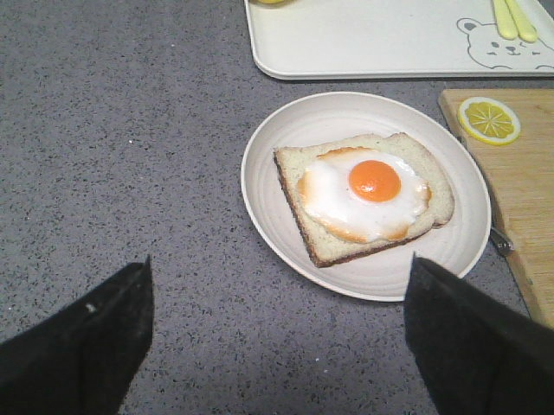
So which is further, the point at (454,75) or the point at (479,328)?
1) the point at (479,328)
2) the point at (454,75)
2) the point at (454,75)
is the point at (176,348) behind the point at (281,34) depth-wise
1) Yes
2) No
2) No
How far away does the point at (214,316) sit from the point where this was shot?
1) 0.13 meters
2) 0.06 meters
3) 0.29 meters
3) 0.29 meters
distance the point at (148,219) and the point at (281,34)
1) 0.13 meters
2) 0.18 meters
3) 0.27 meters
3) 0.27 meters
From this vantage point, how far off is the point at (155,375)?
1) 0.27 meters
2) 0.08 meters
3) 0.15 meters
1) 0.27 meters
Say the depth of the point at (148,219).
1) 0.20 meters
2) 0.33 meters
2) 0.33 meters
